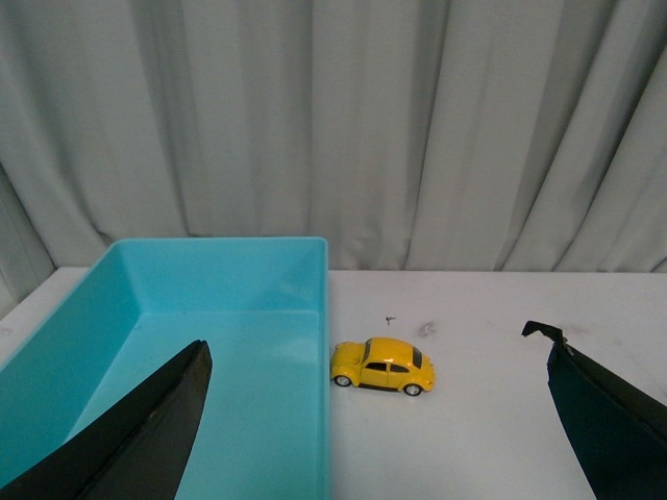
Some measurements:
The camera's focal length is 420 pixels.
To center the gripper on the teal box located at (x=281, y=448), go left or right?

left

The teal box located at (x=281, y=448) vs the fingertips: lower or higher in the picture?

lower

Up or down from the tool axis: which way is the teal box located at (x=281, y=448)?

down

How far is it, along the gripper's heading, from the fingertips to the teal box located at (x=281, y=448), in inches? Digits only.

6

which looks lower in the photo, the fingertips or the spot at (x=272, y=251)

the fingertips

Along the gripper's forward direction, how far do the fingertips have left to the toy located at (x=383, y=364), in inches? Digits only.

9

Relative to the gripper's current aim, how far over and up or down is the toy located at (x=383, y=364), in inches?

right 2 and down 9

